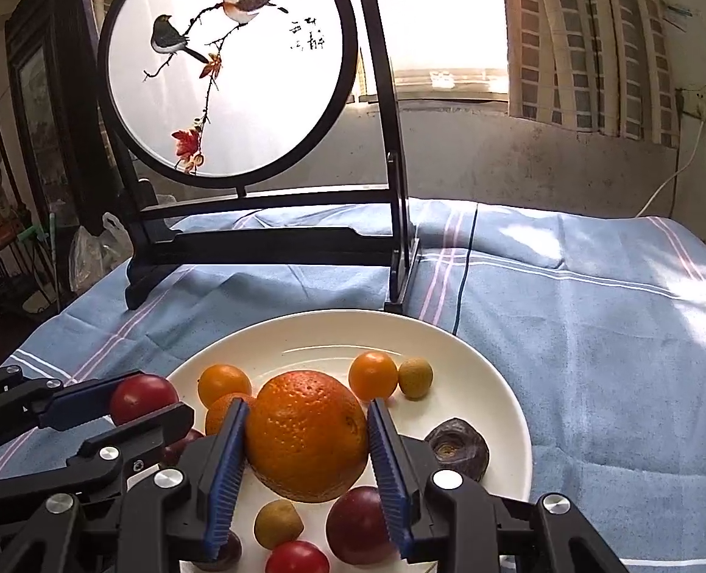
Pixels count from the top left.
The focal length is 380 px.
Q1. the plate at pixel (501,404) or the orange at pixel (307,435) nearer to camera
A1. orange

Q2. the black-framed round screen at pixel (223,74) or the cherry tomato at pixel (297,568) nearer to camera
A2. cherry tomato

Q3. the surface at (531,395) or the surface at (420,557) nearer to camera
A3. surface at (420,557)

